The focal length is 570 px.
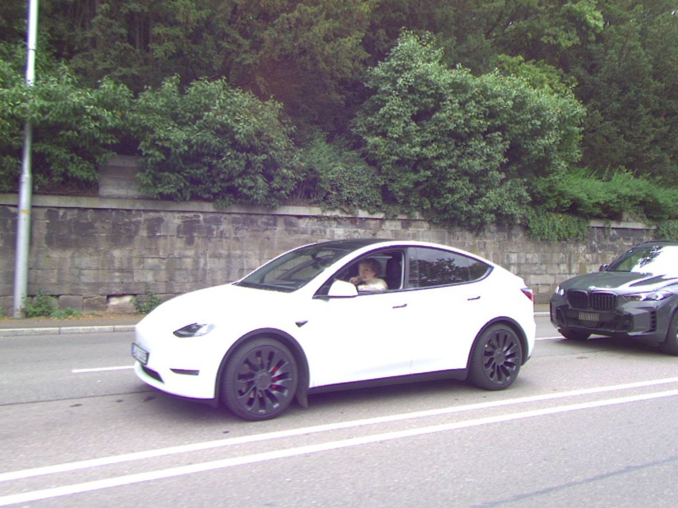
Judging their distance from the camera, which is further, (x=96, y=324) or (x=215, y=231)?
(x=215, y=231)

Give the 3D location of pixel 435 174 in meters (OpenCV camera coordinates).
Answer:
(2.45, -2.00, 15.11)

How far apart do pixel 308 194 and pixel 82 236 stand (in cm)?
528

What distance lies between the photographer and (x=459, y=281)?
253 inches

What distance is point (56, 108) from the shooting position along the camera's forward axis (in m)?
9.72

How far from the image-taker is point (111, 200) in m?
11.1

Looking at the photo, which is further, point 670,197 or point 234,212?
point 670,197

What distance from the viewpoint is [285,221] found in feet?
43.4

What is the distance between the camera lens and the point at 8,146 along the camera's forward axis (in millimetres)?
10258

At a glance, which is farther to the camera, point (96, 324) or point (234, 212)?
point (234, 212)

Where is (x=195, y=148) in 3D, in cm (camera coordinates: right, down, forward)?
(-299, -212, 1154)

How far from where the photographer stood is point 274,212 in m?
13.1

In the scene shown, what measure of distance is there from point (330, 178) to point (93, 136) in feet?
18.2

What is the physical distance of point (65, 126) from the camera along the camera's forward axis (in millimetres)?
10400

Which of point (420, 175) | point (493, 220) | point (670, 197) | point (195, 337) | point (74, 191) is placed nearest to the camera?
point (195, 337)

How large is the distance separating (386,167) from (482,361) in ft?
27.9

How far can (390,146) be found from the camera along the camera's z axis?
14137 mm

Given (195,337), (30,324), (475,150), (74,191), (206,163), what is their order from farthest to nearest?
(475,150) > (206,163) > (74,191) > (30,324) > (195,337)

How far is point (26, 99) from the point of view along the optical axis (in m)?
9.57

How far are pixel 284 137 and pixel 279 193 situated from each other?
1306 mm

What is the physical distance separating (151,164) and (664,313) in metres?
9.42

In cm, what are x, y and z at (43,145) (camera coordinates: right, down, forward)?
(-551, -195, 1001)

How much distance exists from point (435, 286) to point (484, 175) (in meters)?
10.1
